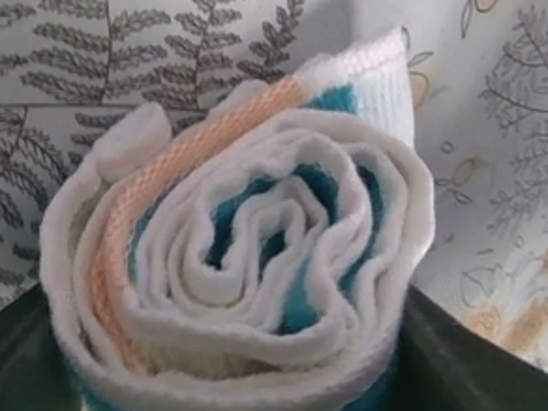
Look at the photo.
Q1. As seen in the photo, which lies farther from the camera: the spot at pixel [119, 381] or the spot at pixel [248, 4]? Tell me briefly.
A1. Farther: the spot at pixel [248, 4]

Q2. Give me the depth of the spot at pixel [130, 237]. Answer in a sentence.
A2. Its depth is about 12.3 centimeters.

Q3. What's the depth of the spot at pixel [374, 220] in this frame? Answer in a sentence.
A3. It's 13.0 centimeters away.

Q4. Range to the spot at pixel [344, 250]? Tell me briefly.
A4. Around 12.4 centimeters.

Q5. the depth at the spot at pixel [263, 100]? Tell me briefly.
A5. 13.5 centimeters, roughly.

